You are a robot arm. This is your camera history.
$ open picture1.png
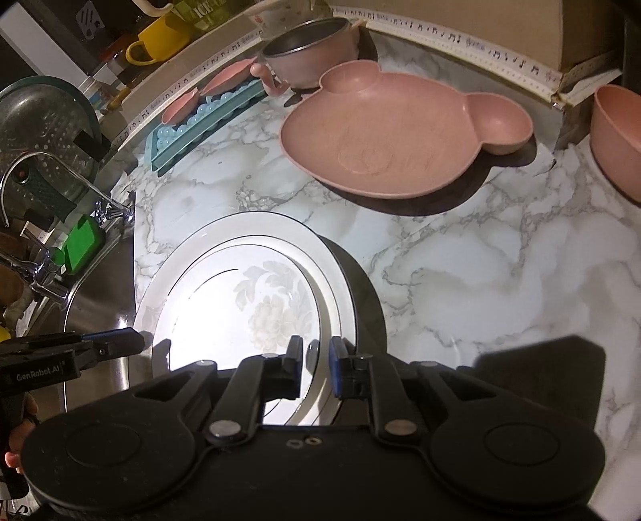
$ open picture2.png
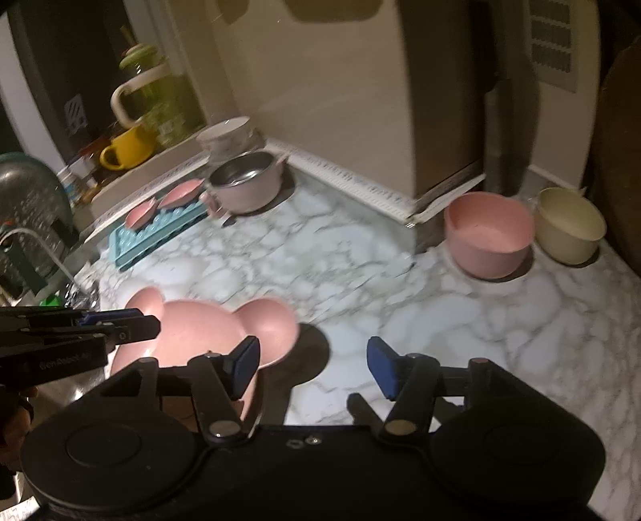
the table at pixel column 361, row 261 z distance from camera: 39 cm
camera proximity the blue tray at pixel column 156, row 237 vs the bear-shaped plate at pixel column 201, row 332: The bear-shaped plate
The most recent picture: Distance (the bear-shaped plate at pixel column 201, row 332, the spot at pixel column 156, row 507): 30 cm
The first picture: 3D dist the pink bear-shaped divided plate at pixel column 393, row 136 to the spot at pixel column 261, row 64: 19 cm
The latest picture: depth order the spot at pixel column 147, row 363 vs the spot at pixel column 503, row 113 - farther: The spot at pixel column 503, row 113
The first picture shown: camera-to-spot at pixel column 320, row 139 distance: 29 cm
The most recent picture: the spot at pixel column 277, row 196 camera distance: 55 cm
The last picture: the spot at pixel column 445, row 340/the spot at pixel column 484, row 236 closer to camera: The spot at pixel column 445, row 340
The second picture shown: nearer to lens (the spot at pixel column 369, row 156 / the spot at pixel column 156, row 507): The spot at pixel column 156, row 507
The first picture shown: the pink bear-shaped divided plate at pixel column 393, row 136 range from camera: 26 cm
